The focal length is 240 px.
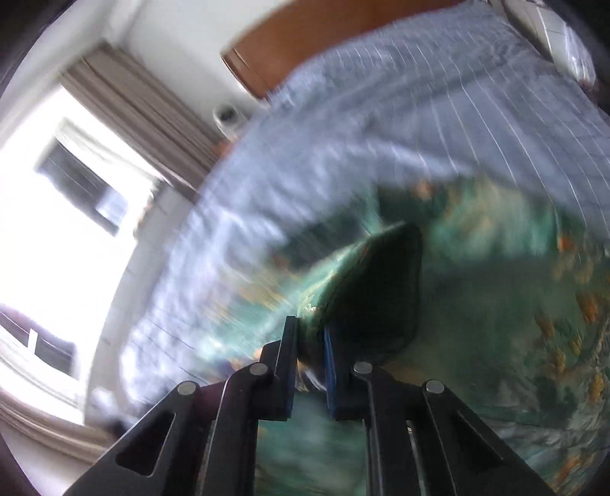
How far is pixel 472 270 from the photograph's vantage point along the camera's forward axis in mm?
197

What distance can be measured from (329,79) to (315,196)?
0.849 meters

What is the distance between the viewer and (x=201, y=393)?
6.4cm

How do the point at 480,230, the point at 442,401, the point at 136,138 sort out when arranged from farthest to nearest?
the point at 136,138 > the point at 480,230 > the point at 442,401

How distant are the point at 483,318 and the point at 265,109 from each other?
153.5 centimetres

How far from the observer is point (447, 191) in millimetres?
259

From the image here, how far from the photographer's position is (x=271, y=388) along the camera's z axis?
6.9 centimetres

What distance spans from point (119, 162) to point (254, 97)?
1.691 meters

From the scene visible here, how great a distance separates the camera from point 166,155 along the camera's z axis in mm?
1715

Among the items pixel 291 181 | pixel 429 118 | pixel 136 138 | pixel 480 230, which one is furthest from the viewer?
pixel 136 138

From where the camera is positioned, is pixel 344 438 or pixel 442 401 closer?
pixel 442 401

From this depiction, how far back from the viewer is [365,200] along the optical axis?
321 mm

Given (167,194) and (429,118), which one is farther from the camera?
(167,194)

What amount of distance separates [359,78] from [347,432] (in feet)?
3.660

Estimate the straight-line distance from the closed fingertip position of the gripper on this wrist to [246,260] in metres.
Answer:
0.353

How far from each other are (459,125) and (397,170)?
7.11 inches

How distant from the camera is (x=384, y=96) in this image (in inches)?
21.02

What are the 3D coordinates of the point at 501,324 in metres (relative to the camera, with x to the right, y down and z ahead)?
(0.178, 0.055, 0.154)

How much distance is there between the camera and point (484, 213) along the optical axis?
207 mm

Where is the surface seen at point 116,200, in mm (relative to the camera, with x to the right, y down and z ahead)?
(-2211, -733, 1982)

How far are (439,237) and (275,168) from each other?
0.510 metres

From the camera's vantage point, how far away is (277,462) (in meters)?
0.193

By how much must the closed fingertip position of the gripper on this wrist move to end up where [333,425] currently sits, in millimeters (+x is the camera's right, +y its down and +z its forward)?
(26, 130, 69)

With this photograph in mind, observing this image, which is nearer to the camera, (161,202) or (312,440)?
(312,440)

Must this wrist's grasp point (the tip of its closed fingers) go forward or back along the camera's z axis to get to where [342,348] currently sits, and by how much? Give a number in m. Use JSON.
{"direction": "back", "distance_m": 0.043}

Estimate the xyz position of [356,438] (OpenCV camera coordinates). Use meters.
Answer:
(0.048, 0.170, 0.178)

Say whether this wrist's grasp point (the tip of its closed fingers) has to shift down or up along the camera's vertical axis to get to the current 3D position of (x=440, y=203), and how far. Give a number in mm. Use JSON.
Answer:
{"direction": "up", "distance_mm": 113}
